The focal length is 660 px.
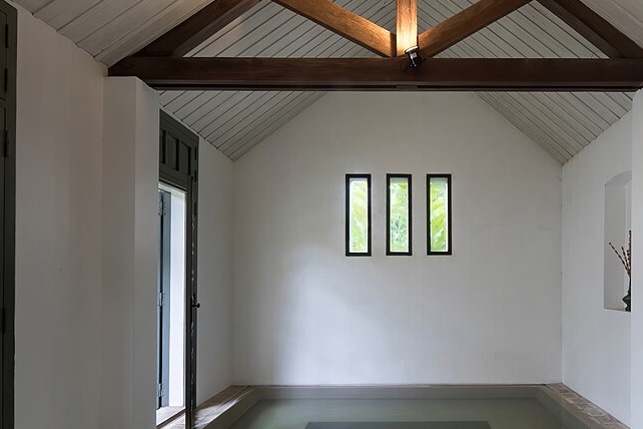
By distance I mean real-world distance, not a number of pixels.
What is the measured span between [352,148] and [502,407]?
3555mm

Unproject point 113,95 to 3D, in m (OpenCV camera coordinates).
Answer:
(-1.35, -0.75, 4.59)

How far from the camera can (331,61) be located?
4.46 m

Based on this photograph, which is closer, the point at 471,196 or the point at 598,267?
the point at 598,267

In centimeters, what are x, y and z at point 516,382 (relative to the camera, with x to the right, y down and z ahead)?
(240, 206, 774)

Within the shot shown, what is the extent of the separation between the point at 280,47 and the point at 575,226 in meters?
3.84

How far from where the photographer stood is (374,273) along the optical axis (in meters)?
8.03

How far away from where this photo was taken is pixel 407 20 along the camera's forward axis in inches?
169

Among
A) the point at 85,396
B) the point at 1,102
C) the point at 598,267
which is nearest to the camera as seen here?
the point at 1,102

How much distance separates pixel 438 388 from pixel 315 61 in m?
4.54

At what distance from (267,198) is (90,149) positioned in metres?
4.00

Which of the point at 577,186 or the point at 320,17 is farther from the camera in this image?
the point at 577,186

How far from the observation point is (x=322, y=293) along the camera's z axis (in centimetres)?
807

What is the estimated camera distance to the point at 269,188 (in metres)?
8.26

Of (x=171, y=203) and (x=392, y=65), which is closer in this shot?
(x=392, y=65)

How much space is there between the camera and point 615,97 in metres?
5.40

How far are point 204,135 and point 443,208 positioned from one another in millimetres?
2998

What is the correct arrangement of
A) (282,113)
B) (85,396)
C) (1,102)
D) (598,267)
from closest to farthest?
(1,102) < (85,396) < (598,267) < (282,113)

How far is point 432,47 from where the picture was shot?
4.34 metres

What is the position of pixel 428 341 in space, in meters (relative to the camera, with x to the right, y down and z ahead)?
(1.32, 1.57, 7.88)

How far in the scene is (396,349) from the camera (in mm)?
7898

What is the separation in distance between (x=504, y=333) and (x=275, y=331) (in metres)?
2.81

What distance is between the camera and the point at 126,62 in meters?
4.58
